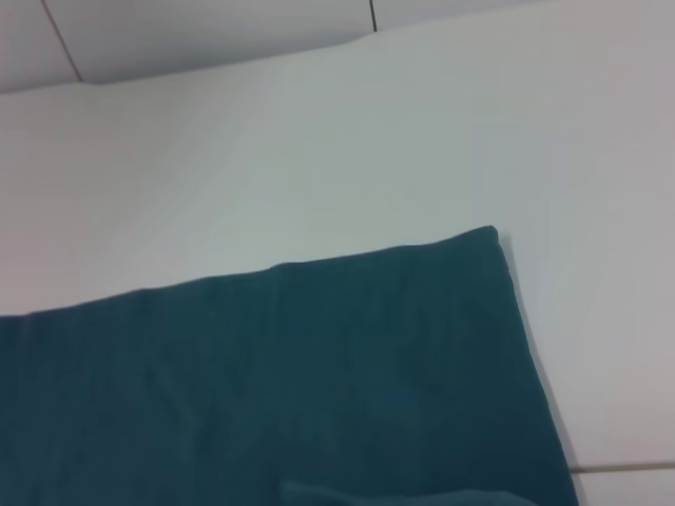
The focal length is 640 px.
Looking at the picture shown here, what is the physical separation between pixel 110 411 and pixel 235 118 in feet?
1.26

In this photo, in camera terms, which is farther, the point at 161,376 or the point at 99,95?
the point at 99,95

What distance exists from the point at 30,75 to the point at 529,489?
822 millimetres

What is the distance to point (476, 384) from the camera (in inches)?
14.14

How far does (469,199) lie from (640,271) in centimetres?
13.9

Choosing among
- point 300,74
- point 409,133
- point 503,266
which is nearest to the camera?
point 503,266

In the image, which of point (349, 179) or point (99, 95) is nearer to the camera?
point (349, 179)

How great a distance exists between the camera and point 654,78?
58.2 centimetres

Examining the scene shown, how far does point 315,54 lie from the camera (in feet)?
2.59

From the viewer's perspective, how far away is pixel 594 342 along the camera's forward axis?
1.202ft

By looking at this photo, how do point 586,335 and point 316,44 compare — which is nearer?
point 586,335

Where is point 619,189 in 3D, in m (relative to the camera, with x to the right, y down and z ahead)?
(0.201, -0.049, 0.469)

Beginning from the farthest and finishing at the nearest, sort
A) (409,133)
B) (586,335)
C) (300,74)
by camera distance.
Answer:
1. (300,74)
2. (409,133)
3. (586,335)

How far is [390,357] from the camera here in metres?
0.39

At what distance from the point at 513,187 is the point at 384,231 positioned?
10.7 centimetres

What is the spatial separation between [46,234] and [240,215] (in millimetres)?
184

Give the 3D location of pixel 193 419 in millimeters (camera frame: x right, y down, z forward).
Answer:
(-89, 96, 381)

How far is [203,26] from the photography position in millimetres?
794

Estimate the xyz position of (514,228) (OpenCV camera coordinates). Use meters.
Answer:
(0.122, -0.020, 0.459)

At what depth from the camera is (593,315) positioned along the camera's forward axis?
1.251ft

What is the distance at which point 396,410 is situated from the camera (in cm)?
35.7

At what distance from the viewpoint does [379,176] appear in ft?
1.79

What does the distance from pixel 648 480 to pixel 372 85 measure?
0.50 metres
